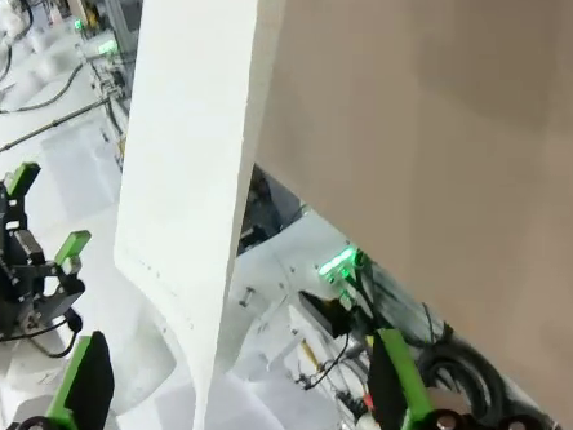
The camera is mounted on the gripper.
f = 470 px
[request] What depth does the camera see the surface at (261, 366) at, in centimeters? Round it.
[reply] 122
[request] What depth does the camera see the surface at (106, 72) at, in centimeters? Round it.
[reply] 246
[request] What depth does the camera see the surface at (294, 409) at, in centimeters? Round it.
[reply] 121
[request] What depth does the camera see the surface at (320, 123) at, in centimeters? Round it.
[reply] 50
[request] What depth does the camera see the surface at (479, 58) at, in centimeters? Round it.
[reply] 27
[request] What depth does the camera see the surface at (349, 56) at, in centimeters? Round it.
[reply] 40
